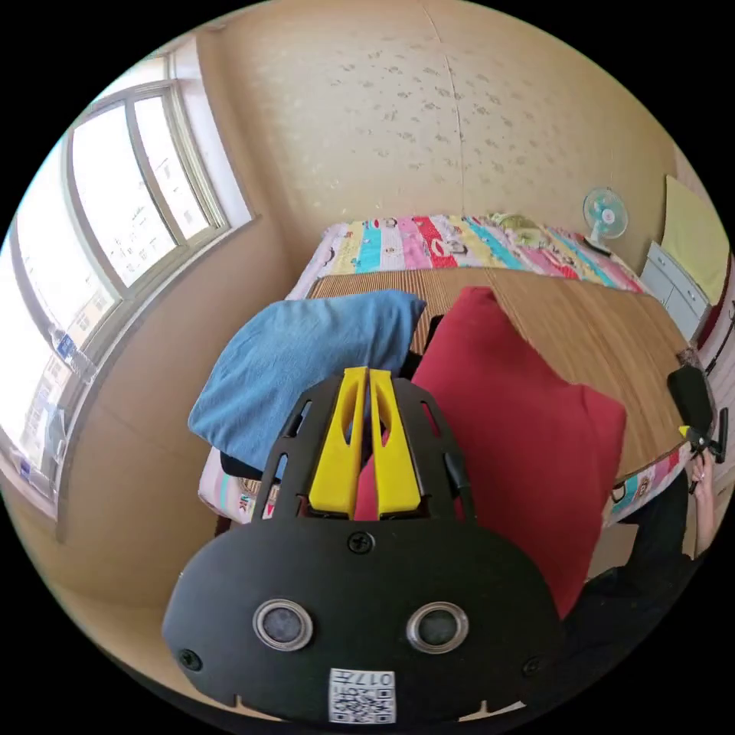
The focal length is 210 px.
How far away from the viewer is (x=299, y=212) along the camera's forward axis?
1.293 m

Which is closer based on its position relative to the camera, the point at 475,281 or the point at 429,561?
the point at 429,561

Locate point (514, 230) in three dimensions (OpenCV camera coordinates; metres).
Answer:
(0.959, -0.963, 1.041)

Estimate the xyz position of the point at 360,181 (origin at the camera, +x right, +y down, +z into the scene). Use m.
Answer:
(-0.066, -1.334, 1.120)

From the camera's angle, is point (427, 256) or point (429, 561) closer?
point (429, 561)

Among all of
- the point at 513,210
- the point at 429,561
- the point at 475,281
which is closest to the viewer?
the point at 429,561

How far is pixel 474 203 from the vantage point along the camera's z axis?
3.775 feet

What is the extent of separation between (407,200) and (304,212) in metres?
0.762

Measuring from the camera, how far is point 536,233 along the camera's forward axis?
0.988 meters

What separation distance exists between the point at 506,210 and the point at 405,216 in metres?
0.792

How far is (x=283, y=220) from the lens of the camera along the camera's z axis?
1.328 metres

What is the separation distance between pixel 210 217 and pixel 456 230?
1611mm

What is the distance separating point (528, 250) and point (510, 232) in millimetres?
220

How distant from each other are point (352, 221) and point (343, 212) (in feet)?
0.324

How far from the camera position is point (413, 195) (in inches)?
46.44

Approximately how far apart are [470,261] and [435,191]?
2.517ft

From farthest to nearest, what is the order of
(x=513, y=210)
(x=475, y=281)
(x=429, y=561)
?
(x=513, y=210), (x=475, y=281), (x=429, y=561)

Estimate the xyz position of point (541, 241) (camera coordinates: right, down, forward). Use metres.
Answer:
(1.114, -0.865, 0.960)

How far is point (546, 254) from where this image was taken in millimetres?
917

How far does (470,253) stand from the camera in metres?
0.941

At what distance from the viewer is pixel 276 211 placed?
1.272 metres

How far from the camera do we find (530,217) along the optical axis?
1.115m

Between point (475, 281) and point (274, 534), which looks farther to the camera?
point (475, 281)
